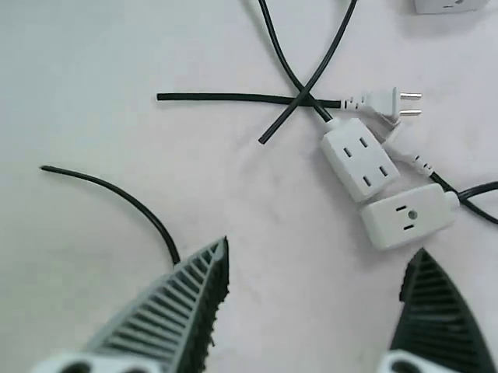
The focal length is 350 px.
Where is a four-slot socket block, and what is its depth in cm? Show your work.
Location: (359, 158)
Edges: (332, 121), (380, 190)
Apparent size = sqrt((380 - 332)^2 + (190 - 121)^2) = 84 px
Physical size: about 5.3 cm
Distance = focal length * physical size / apparent size = 350 * 5.3 / 84 = 22.1 cm
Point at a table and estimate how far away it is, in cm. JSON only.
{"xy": [94, 63], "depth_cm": 26.6}
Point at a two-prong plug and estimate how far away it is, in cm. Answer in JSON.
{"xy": [381, 102], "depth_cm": 23.4}
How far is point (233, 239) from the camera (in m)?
0.234
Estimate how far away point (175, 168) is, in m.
0.246
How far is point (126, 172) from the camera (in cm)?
24.8
